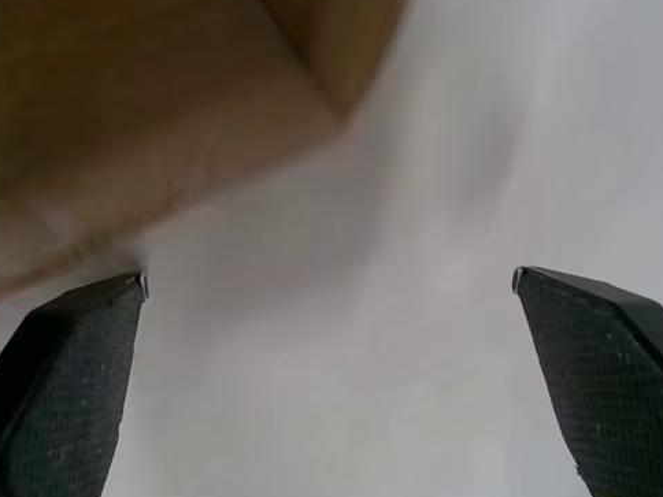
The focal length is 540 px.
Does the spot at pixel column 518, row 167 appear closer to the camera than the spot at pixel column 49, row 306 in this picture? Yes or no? No.
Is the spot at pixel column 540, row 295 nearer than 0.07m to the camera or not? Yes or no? No.
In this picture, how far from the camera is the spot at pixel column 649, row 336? 0.070m.
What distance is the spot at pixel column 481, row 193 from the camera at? 0.127m.
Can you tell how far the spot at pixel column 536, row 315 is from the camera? 0.099m.
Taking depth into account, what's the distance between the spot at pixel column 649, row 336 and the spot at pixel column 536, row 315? 0.029m.
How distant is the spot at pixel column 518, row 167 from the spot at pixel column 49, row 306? 0.105m.
